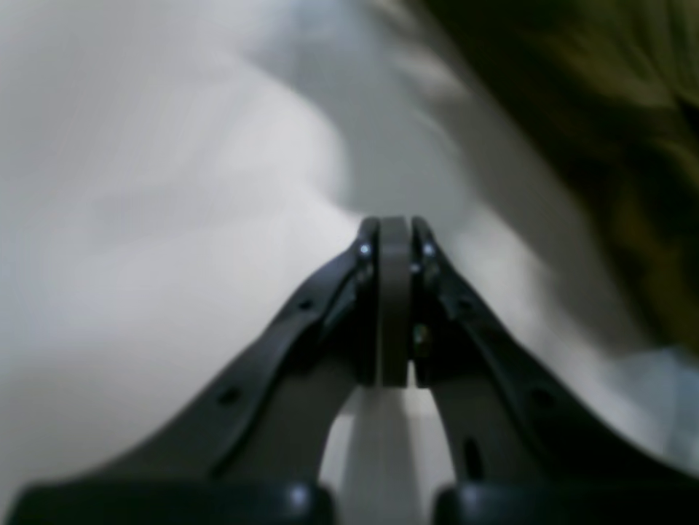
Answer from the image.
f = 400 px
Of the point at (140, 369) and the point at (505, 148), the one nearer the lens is the point at (140, 369).
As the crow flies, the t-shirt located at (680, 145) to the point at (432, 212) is 8.5 cm.
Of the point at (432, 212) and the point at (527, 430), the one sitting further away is the point at (432, 212).
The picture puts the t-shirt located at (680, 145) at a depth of 11.9 cm.
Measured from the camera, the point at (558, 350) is 13.4 cm away.
